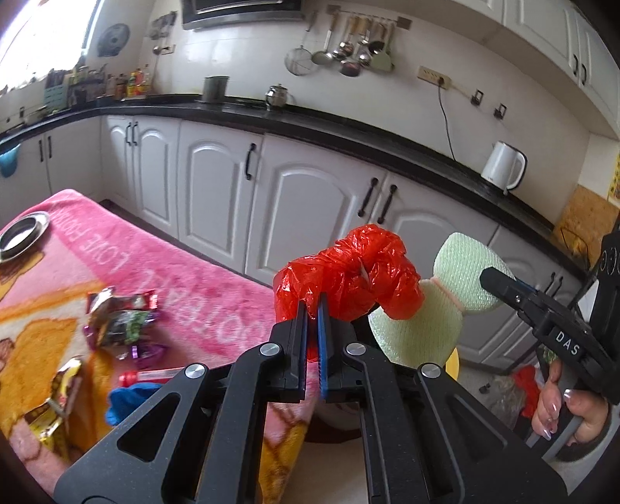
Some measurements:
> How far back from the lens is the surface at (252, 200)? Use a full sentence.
The depth of the surface at (252, 200) is 31.8 inches.
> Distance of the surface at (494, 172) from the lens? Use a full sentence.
The estimated depth of the surface at (494, 172) from the camera is 30.9 inches.
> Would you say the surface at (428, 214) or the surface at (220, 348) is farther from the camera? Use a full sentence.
In terms of distance to the camera, between the surface at (428, 214) and the surface at (220, 348) the larger belongs to the surface at (428, 214).
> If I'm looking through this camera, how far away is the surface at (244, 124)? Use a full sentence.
Along the camera's viewing axis, the surface at (244, 124) is 26.3 inches out.
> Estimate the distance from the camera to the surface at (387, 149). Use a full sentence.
The image puts the surface at (387, 149) at a depth of 24.8 inches.
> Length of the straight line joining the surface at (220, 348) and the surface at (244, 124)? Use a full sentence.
The surface at (220, 348) and the surface at (244, 124) are 26.4 inches apart.
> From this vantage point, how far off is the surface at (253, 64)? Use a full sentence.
The range from the camera to the surface at (253, 64) is 41.0 inches.
